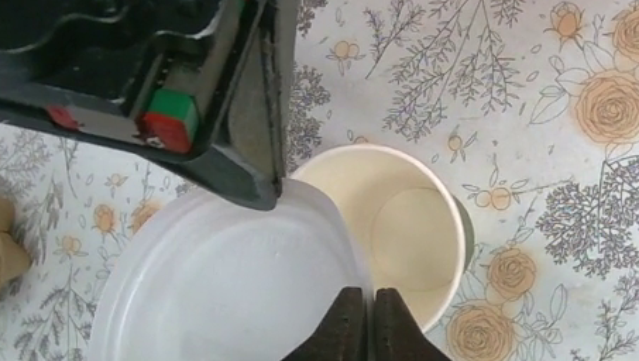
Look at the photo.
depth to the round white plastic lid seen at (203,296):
7 inches
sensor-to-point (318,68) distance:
15 inches
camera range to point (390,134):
15 inches
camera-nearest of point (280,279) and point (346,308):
point (346,308)
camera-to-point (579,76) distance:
13 inches
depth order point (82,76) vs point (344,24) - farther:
point (344,24)
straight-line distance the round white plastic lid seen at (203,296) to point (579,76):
10 inches
